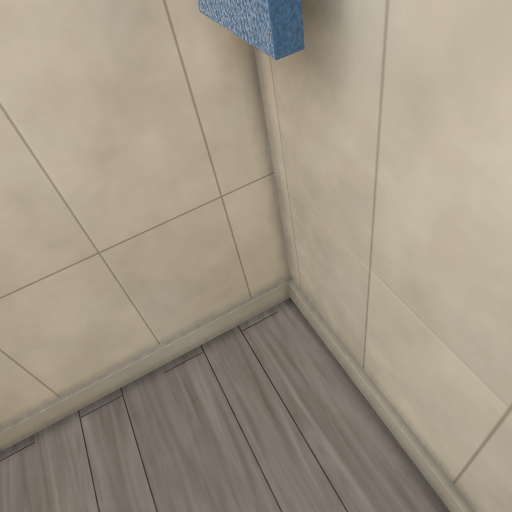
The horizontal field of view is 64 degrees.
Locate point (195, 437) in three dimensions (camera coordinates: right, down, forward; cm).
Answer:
(-15.9, 47.7, 108.4)

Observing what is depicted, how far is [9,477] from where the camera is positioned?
109.4 cm

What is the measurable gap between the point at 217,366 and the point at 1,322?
1.867 feet

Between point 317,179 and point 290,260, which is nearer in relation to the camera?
point 317,179

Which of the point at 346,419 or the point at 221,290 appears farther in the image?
the point at 221,290

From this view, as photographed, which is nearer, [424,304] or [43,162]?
[424,304]

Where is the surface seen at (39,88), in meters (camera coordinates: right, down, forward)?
(-0.344, -0.266, 0.656)

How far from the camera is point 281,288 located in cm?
127.6

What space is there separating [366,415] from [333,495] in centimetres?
20.5

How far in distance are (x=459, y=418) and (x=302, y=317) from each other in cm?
61.2

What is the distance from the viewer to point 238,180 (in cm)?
95.6

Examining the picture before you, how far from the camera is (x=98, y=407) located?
3.890ft

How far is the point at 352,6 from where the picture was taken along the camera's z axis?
48.2 cm

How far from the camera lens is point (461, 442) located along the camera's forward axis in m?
0.737

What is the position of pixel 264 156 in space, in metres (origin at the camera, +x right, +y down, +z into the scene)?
(0.020, -0.228, 0.947)

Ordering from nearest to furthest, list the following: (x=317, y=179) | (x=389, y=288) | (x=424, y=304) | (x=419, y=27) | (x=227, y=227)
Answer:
(x=419, y=27) < (x=424, y=304) < (x=389, y=288) < (x=317, y=179) < (x=227, y=227)

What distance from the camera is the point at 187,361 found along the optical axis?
4.060 feet

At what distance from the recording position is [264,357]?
1205mm

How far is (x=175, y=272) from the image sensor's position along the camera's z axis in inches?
41.20

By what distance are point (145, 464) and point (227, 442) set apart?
0.713ft

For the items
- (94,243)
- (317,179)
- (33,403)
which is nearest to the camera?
(317,179)

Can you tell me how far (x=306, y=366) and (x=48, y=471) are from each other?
739mm

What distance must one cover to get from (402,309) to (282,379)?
1.763ft
